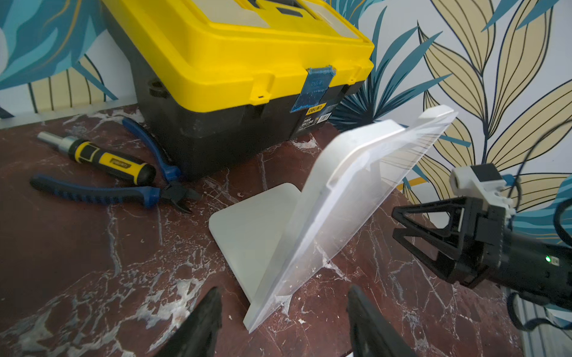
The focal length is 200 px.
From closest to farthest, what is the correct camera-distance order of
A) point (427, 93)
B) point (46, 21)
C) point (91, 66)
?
point (46, 21) < point (91, 66) < point (427, 93)

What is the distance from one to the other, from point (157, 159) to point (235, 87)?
0.154 m

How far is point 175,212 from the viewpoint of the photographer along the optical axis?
248 millimetres

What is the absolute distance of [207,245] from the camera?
0.242 m

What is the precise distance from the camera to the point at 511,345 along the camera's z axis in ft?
1.161

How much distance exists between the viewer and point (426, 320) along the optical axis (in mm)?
312

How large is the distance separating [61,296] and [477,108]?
0.634 metres

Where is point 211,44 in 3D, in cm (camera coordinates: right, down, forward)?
(-5.5, -9.3, 14.9)

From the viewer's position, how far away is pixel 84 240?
0.648 feet

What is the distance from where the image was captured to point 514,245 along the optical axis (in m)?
0.216

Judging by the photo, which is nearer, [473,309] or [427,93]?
[473,309]

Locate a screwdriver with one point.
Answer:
[110, 161]

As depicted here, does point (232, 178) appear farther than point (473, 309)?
No

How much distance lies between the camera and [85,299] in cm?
17.6

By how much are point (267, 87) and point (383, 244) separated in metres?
0.314

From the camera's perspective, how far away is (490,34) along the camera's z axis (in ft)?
1.121

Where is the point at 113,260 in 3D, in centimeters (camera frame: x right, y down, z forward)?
(-17.1, 7.6, 19.8)

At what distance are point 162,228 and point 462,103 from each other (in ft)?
1.793
